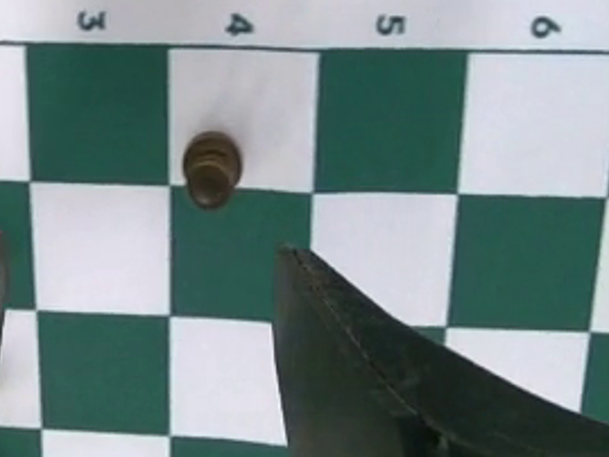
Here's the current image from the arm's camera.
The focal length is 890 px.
What depth does the camera see point x=198, y=424 at? Don't use digits.
twenty-five centimetres
How far is point x=553, y=311 from me, looking through this camera? Don't use digits.
twenty-five centimetres
Tell me the distance from the camera to point x=57, y=446. Don't use digits.
twenty-five centimetres
Estimate depth: point x=519, y=19. Don't use digits.
twenty-two centimetres
From where this photo was taken, how far away is point x=521, y=283? Don't use digits.
twenty-four centimetres
Let me know whether point x=175, y=417 is farther from the camera than 40 centimetres.
nope
